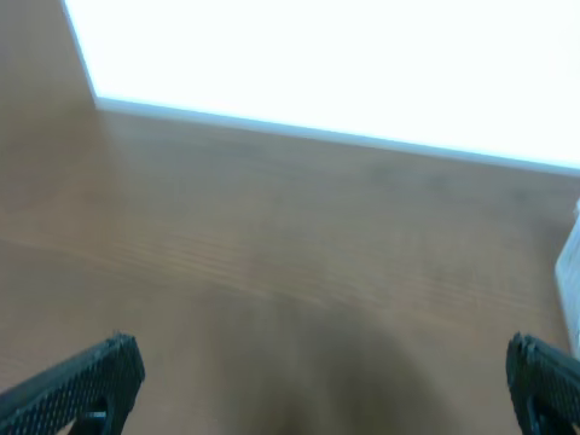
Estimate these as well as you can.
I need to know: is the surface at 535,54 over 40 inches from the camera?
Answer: Nope
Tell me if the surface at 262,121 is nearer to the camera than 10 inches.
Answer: Nope
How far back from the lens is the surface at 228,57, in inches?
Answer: 24.2 inches
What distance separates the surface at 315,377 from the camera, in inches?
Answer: 12.9 inches
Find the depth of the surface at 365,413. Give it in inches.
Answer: 12.0 inches
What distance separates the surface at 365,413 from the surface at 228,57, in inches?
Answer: 20.9 inches
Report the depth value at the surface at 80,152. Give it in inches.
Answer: 23.6 inches
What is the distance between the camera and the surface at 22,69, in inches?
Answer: 23.7 inches
